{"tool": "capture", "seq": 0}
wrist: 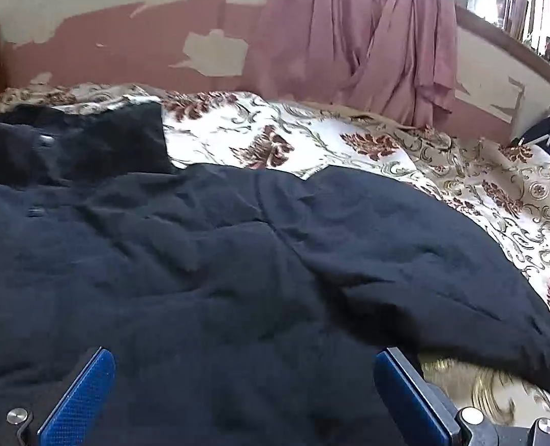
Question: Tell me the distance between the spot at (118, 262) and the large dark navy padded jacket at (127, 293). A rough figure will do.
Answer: 0.03 metres.

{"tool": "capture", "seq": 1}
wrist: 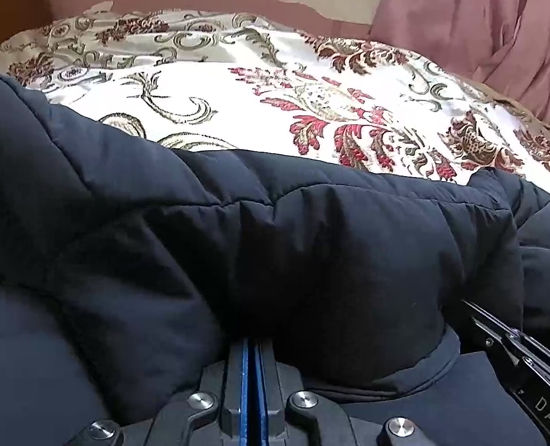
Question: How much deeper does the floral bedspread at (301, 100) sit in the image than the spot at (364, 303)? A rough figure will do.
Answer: 0.11 metres.

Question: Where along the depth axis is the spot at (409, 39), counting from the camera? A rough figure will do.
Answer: 0.68 metres.

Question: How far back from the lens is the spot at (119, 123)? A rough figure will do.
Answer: 0.17 metres.

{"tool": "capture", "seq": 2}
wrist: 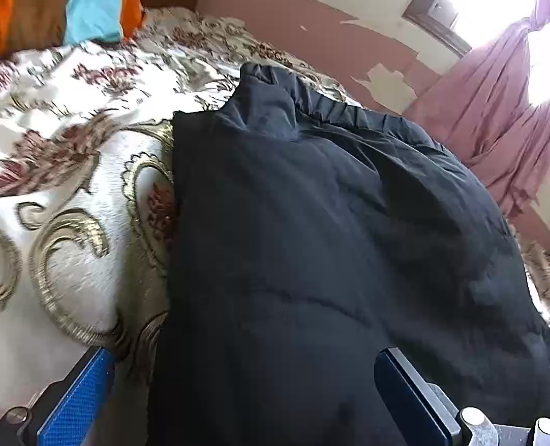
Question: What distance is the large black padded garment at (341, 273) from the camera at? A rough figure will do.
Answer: 0.13 metres.

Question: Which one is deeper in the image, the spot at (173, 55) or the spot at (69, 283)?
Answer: The spot at (173, 55).

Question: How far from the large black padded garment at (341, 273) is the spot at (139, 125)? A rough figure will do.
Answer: 0.16 metres.

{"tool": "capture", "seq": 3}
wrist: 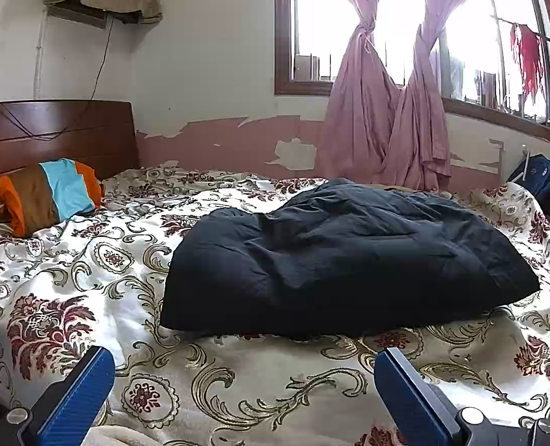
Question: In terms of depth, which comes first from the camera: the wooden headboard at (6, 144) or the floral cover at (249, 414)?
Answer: The floral cover.

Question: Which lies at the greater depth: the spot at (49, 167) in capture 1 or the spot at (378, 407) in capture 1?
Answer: The spot at (378, 407) in capture 1.

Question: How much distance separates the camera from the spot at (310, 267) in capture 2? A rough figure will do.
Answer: 0.12 metres.

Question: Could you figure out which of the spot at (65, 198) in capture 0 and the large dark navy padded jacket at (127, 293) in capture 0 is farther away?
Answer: The spot at (65, 198) in capture 0.

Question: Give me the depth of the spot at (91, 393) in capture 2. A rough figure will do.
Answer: 0.08 metres.

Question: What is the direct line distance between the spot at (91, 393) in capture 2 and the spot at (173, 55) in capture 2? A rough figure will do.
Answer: 0.84 metres.

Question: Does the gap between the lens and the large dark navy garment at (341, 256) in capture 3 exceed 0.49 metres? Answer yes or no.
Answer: No.

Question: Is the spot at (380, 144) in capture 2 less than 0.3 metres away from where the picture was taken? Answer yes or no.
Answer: Yes.

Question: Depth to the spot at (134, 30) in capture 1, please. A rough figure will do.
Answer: 0.53 metres.

